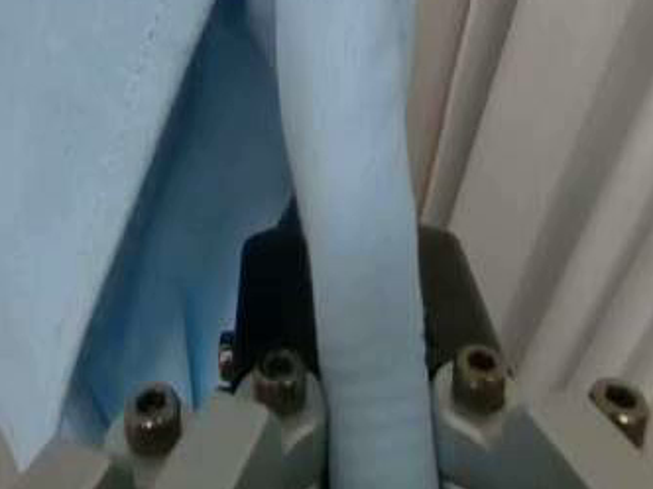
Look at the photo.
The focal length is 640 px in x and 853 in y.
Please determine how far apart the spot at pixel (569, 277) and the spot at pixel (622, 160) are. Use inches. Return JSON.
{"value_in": 3.4}

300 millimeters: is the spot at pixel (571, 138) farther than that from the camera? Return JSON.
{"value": true}

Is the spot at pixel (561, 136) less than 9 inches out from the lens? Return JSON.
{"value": false}

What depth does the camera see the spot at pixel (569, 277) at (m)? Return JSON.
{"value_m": 0.538}

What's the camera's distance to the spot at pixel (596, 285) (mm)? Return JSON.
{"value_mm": 523}

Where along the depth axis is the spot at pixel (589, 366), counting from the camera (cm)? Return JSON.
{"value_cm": 55.5}

